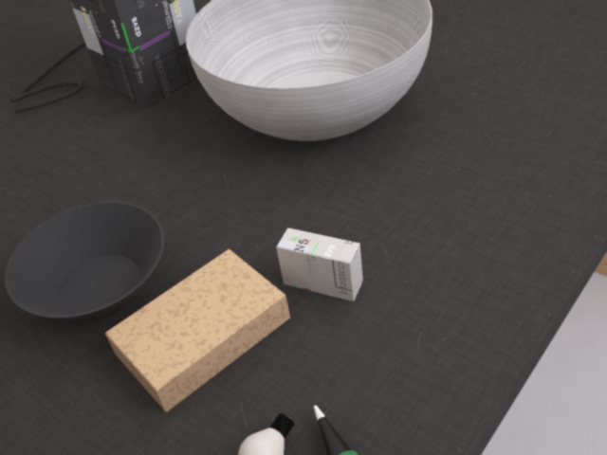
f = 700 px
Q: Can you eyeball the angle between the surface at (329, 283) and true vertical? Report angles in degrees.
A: 0
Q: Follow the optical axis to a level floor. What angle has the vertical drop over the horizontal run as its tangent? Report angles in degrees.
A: 44
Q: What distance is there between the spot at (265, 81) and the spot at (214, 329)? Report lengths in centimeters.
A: 32.4
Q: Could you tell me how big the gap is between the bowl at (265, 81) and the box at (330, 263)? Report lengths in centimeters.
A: 10.7
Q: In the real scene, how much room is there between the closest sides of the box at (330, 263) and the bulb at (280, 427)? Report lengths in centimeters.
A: 10.6
